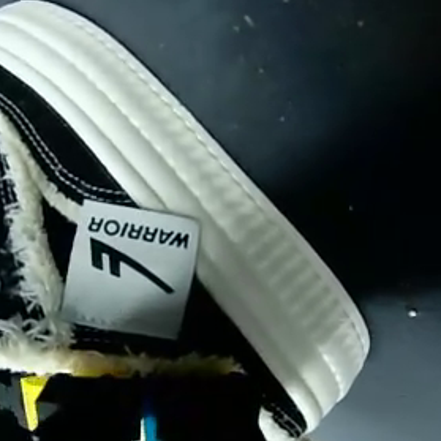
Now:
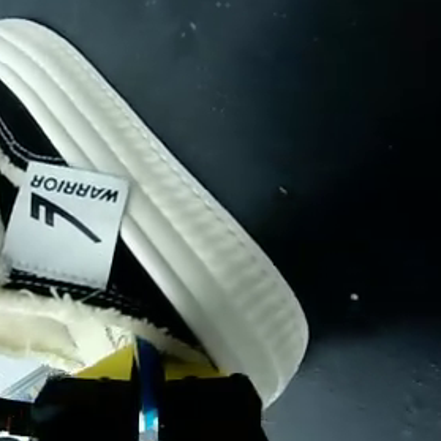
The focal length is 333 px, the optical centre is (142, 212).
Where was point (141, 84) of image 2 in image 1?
[185, 75]
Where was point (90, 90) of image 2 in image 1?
[127, 82]
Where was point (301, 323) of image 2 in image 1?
[357, 321]
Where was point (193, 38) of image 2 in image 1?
[248, 32]
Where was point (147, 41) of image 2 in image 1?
[190, 29]
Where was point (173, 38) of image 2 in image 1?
[222, 29]
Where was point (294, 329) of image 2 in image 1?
[350, 328]
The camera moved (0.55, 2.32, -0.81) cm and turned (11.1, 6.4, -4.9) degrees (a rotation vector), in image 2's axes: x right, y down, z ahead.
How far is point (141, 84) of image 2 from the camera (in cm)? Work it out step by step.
Match in image 1: (185, 75)
Lens distortion: too large to triangulate
Estimated depth ≈ 11.3 cm
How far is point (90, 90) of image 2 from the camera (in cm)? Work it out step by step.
Match in image 1: (127, 82)
Lens distortion: too large to triangulate
Estimated depth ≈ 12.3 cm
